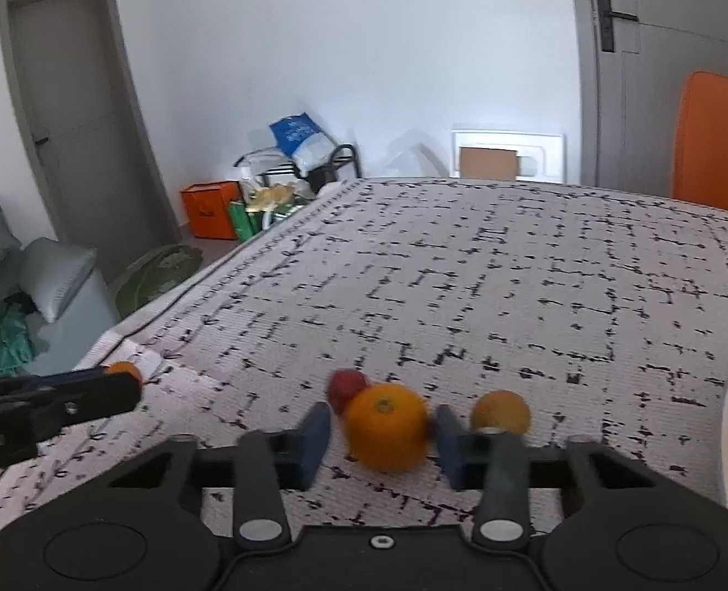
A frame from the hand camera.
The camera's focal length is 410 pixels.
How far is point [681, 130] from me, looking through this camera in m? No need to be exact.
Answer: 0.4 m
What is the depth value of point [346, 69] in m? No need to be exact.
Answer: 1.6 m
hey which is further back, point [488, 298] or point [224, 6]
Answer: point [224, 6]
